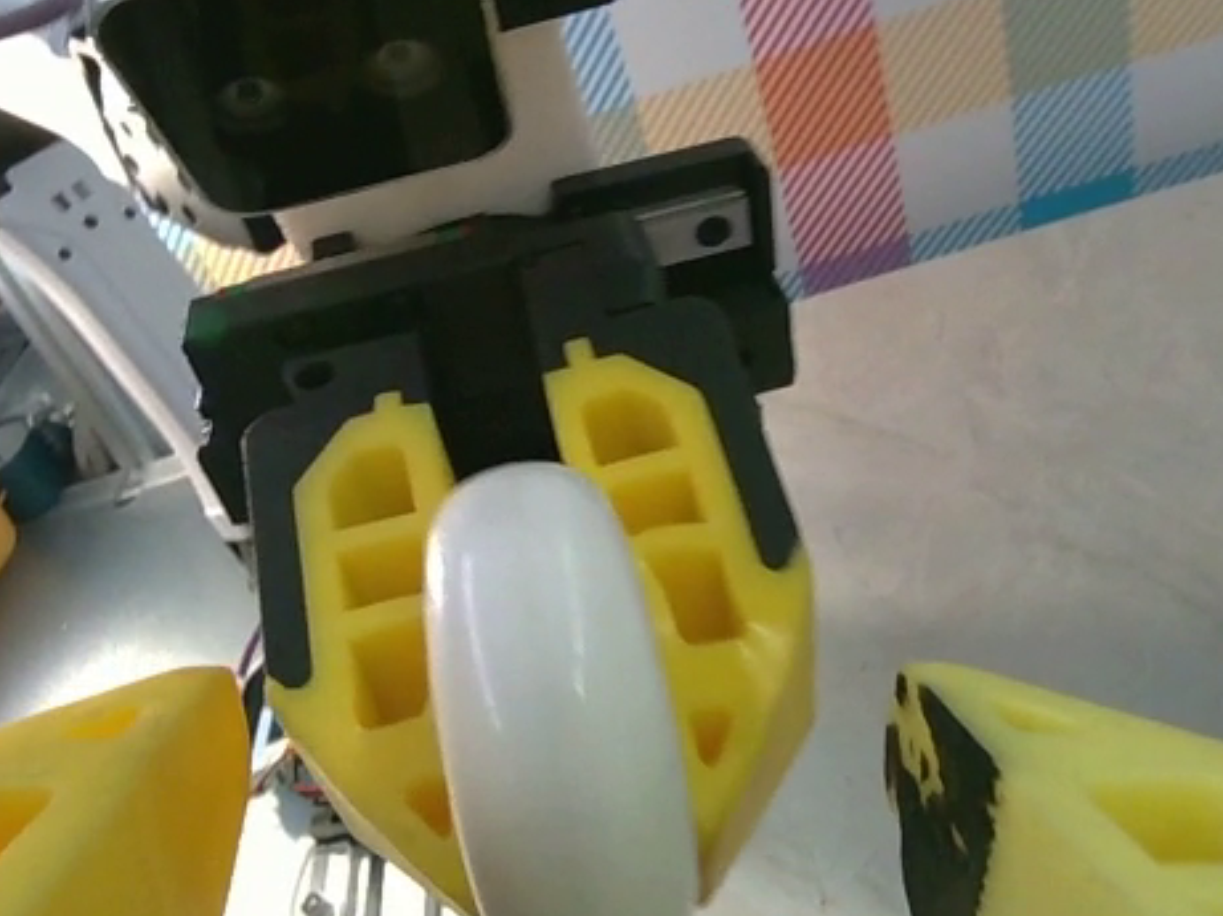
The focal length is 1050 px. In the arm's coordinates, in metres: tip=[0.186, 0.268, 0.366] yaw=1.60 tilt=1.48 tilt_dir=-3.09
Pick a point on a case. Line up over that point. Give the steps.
Case: pixel (561, 723)
Going straight down, the gripper lands at: (564, 721)
Offset right in the image ≈ 0.002 m
Offset up in the image ≈ -0.007 m
Image right, in the arm's axes = (cos(yaw), sin(yaw)) = (cos(1.60), sin(1.60)) = (-0.029, 1.000)
Image up, in the arm's axes = (-sin(yaw), cos(yaw)) = (-1.000, -0.029)
Move = offset right × image right + offset up × image up = 0.002 × (-0.029, 1.000) + (-0.007) × (-1.000, -0.029) = (0.007, 0.002) m
Goal = tip + move = (0.186, 0.268) + (0.007, 0.002) = (0.193, 0.270) m
Distance to move = √(0.007² + 0.002²) = 0.007 m
Lined up before the move (within 0.02 m)? 0.007 < 0.02, so yes
